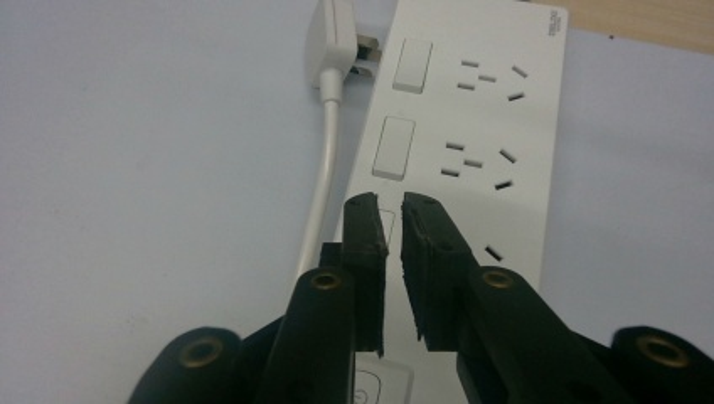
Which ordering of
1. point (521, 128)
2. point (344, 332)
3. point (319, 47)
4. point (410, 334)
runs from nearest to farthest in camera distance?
point (344, 332) → point (410, 334) → point (521, 128) → point (319, 47)

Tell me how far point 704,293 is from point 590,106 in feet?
0.330

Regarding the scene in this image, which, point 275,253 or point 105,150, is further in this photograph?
point 105,150

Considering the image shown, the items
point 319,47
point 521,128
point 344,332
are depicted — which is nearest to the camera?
point 344,332

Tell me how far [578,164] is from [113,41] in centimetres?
27.2

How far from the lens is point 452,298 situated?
0.245ft

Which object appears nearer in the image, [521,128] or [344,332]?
[344,332]

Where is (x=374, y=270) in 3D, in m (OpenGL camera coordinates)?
(0.004, -0.014, -0.074)

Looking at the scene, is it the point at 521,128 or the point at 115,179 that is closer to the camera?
the point at 521,128

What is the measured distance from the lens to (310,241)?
16.3 centimetres

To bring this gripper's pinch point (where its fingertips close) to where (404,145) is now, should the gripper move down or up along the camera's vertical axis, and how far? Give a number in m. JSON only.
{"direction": "up", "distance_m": 0.031}

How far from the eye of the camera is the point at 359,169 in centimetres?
16.2

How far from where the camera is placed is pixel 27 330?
0.176m

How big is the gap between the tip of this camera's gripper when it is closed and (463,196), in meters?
0.058

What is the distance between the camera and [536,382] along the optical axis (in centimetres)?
4.8

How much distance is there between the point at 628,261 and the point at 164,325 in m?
0.220

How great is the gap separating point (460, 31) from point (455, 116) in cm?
4.7

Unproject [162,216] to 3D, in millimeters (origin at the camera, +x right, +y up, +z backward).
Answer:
(-100, -8, -188)

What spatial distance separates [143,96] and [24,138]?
0.070 metres

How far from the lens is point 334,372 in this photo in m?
0.051

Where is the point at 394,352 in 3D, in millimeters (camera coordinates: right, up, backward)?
(15, -58, -140)

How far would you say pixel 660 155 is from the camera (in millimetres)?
181

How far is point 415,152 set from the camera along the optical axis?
0.532ft

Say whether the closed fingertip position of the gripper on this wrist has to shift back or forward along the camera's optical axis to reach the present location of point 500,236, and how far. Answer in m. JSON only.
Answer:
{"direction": "forward", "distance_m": 0.038}

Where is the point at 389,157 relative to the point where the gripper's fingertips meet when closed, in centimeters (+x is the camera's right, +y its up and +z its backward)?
(0.6, 2.6, -4.9)

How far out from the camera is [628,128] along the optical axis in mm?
186

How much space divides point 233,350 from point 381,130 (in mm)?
127
